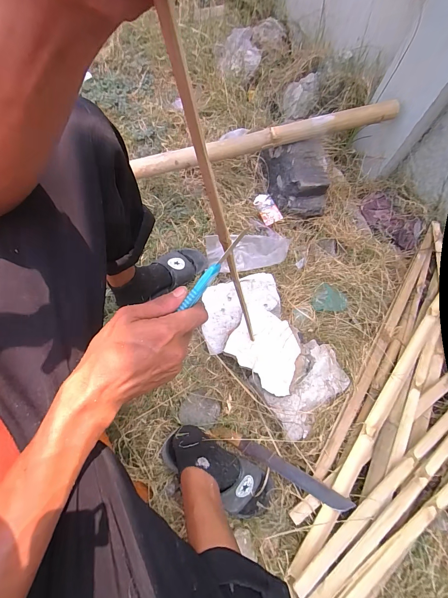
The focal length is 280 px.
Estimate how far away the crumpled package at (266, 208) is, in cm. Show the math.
Edge pixels: (259, 194), (275, 223)
Real size ~ 9.4 cm
Apparent size = sqrt((275 - 259)**2 + (223 - 194)**2) = 33 px
Distance from the camera = focal length * real size / apparent size = 280 * 9.4 / 33 = 79.8 cm
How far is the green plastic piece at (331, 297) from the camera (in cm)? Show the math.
Edge pixels: (311, 300), (347, 300)
Real size ~ 9.3 cm
Apparent size = 347 - 311 = 36 px
Distance from the camera = focal length * real size / apparent size = 280 * 9.3 / 36 = 72.3 cm
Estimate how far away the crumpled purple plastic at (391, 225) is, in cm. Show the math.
Edge pixels: (362, 199), (418, 241)
Real size ~ 20.6 cm
Apparent size = sqrt((418 - 362)**2 + (241 - 199)**2) = 70 px
Distance from the camera = focal length * real size / apparent size = 280 * 20.6 / 70 = 82.4 cm
